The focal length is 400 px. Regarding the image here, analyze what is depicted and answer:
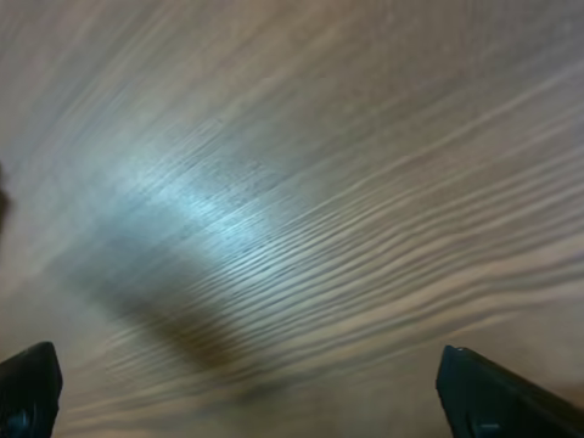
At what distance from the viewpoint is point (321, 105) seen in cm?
35.7

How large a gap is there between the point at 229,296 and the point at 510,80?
1.037ft

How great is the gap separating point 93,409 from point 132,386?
9.7cm

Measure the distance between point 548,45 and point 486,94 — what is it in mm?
47

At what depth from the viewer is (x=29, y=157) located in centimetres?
52.2

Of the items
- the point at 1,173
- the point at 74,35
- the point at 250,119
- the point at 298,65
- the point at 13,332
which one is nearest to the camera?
the point at 298,65

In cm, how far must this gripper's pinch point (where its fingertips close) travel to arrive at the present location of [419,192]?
27.2

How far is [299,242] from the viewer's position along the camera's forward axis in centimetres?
38.2

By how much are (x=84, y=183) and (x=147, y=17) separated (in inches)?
8.55

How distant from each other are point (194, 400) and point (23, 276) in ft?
1.089

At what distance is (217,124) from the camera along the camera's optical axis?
1.312 feet

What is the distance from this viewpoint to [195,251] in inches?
16.97

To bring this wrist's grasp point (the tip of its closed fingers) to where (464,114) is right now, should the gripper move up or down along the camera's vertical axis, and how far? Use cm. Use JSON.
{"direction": "up", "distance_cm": 11.5}

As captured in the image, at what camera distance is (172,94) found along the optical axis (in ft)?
1.366

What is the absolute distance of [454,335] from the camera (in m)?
0.339

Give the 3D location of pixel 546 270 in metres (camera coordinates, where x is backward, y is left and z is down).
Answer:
(-0.309, -0.188, 0.038)

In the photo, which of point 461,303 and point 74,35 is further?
point 74,35

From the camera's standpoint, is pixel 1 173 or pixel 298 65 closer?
pixel 298 65

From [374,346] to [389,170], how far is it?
15.8cm

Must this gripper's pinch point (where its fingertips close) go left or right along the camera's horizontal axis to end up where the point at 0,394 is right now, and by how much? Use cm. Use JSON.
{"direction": "left", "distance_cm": 4.5}

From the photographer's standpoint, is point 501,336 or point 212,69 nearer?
point 501,336

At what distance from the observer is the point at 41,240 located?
20.99 inches

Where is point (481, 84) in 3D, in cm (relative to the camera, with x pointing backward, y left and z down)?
(-30.9, -14.2, -10.2)

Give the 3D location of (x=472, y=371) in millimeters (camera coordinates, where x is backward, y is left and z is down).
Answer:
(-86, -38, 32)

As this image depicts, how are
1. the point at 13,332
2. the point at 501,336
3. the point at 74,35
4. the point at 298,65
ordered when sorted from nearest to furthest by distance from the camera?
the point at 501,336
the point at 298,65
the point at 74,35
the point at 13,332

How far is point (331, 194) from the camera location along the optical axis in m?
0.364

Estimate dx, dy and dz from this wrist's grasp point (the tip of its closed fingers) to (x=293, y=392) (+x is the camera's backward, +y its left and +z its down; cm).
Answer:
(-31.1, -1.0, 14.3)
